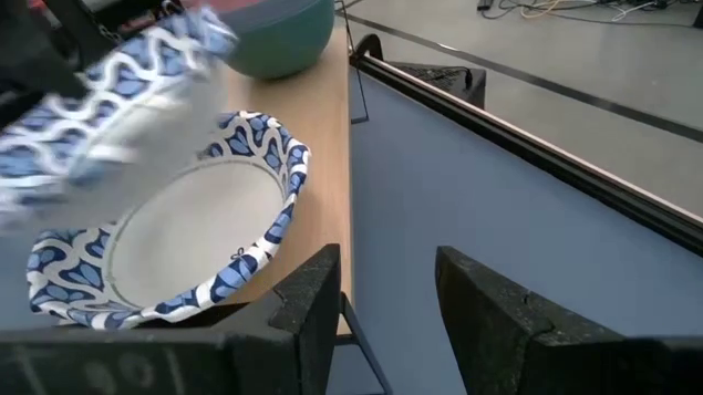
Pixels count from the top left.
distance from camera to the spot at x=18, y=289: 18.9in
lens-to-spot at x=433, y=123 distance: 21.7in
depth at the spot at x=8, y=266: 20.3in
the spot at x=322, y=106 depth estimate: 13.1in
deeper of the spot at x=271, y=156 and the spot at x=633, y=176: the spot at x=633, y=176
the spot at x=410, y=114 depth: 22.8in
